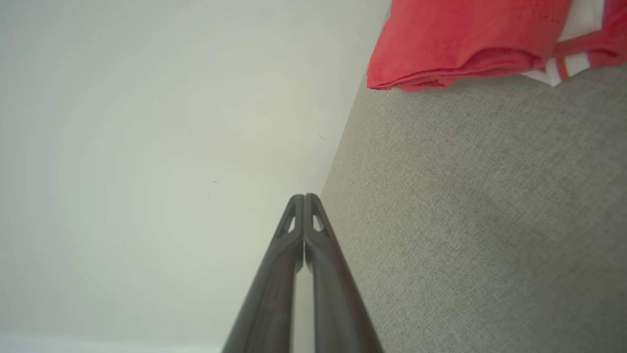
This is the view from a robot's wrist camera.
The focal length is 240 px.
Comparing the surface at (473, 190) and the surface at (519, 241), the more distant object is the surface at (473, 190).
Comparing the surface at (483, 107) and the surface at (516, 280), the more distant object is the surface at (483, 107).
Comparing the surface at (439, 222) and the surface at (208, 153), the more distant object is the surface at (208, 153).
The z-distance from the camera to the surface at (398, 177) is 23.6 cm.
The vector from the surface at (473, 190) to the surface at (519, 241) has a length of 4.2 cm.
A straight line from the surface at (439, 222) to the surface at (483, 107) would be 8.5 cm long.
